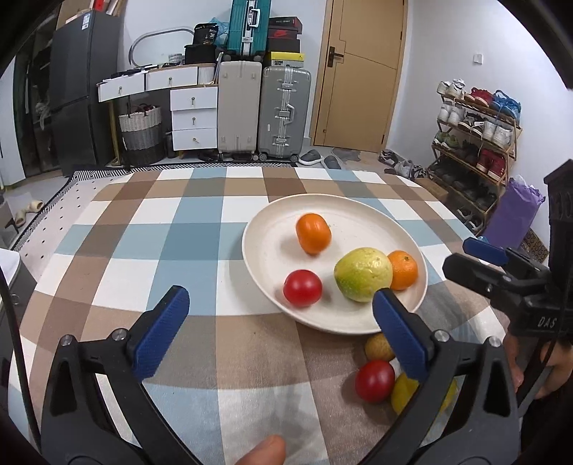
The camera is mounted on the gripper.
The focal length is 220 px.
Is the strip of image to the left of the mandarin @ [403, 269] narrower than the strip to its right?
no
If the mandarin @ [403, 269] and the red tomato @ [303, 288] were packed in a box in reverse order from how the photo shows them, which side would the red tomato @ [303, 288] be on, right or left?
right
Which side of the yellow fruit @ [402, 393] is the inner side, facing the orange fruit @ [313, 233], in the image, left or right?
left
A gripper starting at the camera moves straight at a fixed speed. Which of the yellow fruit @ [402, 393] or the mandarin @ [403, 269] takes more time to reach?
the mandarin
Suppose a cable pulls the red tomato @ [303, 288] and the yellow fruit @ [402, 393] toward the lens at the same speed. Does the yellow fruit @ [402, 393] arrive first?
yes
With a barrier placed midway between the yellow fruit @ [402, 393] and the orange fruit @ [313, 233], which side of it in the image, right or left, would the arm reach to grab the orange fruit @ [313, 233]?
left
